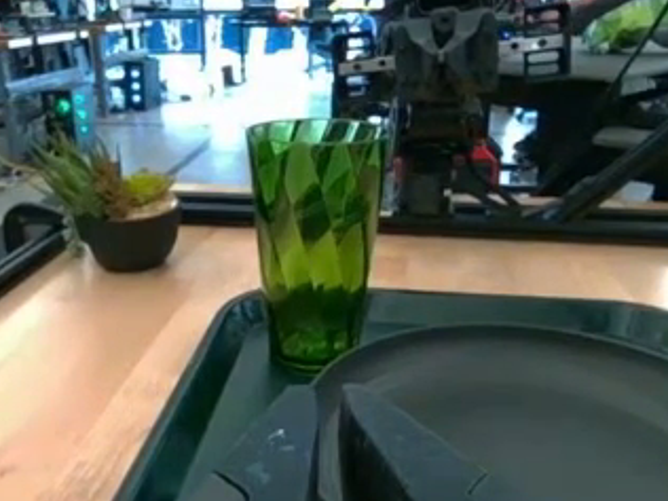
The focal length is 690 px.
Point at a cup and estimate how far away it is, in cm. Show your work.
Location: (316, 157)
Endpoints: (258, 245), (373, 245)
Span in the image = 373 - 258 = 115 px
Actual span ~ 7.4 cm
Distance = focal length * actual span / span in the image = 690 * 7.4 / 115 = 44.4 cm
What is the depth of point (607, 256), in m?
0.671
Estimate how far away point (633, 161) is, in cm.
67.6
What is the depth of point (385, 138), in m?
0.427
